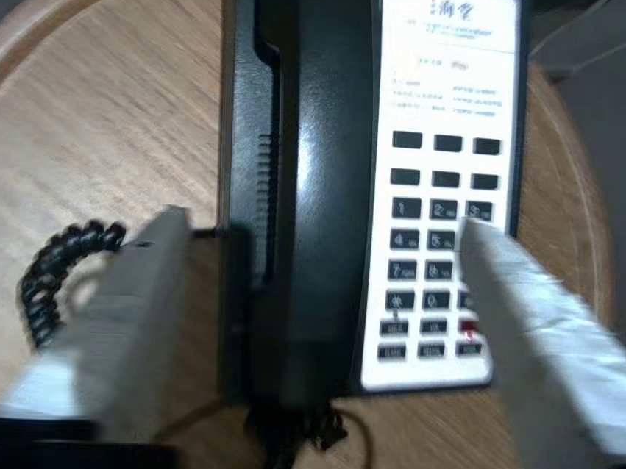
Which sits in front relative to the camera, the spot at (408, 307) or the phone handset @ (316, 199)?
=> The phone handset @ (316, 199).
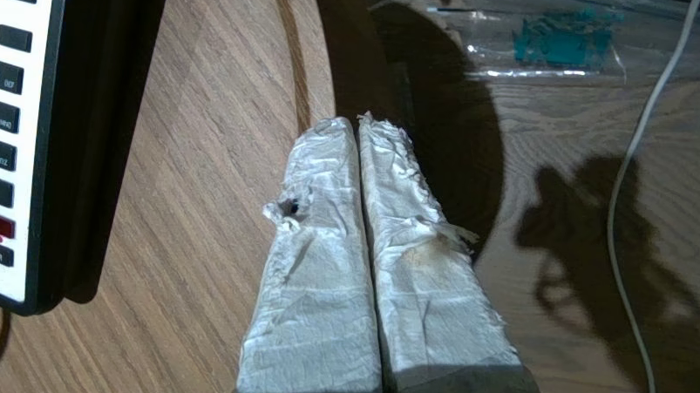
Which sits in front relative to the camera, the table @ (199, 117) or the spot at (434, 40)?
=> The table @ (199, 117).
